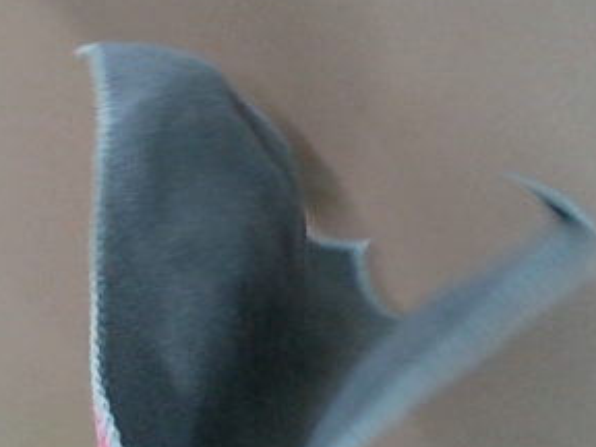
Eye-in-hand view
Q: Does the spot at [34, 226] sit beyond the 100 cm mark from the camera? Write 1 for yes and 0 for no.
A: 0
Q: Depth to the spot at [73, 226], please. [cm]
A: Roughly 52.6 cm from the viewpoint.
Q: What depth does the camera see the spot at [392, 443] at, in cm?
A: Estimated at 53.6 cm.
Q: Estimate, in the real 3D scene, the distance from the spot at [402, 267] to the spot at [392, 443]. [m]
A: Roughly 0.127 m.
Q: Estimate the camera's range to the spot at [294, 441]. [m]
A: Depth: 0.212 m.
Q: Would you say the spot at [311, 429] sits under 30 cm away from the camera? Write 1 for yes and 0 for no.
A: 1
